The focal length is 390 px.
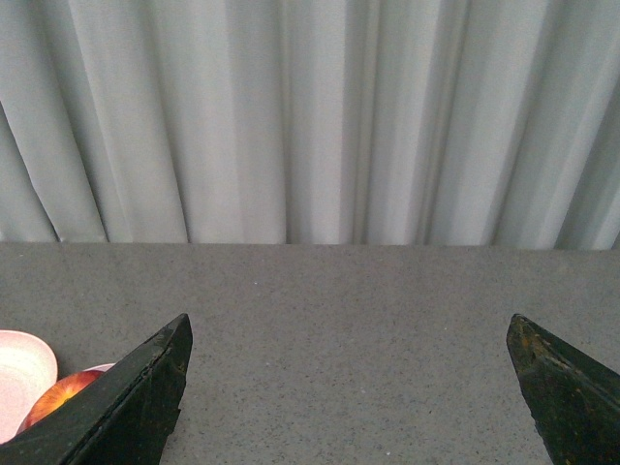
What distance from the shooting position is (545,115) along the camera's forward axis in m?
0.63

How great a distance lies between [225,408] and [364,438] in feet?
0.49

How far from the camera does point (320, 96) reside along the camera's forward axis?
1.914 feet

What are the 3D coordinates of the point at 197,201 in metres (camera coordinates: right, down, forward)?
(-0.197, -0.061, 0.671)

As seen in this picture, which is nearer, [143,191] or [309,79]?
[309,79]

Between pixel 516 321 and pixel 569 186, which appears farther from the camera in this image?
pixel 569 186

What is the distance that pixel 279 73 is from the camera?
57.4 centimetres

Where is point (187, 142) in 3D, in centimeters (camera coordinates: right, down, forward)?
(-19.6, -15.1, 61.4)

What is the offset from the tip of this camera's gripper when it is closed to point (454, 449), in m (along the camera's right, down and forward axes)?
(0.133, 0.185, 0.272)

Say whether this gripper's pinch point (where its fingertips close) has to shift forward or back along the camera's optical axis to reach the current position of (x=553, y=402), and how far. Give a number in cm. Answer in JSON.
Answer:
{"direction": "back", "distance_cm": 1.8}

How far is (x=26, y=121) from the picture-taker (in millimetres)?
548

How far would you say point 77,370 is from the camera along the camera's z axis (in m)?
0.45

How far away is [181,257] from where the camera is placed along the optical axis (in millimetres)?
653

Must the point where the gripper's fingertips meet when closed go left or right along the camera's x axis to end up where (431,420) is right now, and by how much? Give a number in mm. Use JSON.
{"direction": "right", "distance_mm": 118}

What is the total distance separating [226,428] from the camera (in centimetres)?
38.7

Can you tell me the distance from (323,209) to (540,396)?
0.60 metres

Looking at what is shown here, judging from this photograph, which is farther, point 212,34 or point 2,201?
point 2,201

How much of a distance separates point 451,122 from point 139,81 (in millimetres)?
493

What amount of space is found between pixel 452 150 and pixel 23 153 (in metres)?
0.69

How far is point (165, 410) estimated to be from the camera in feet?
0.28

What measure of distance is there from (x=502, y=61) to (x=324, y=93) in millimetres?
265

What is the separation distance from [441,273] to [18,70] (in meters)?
0.68

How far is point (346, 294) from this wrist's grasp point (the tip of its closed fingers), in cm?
47.9

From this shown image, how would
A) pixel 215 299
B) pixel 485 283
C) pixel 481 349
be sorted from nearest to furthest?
pixel 481 349 < pixel 215 299 < pixel 485 283

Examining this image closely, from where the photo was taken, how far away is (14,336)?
45.5cm

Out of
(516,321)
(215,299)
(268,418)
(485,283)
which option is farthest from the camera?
(485,283)

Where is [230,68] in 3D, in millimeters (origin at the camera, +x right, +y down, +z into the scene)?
(-112, -235, 534)
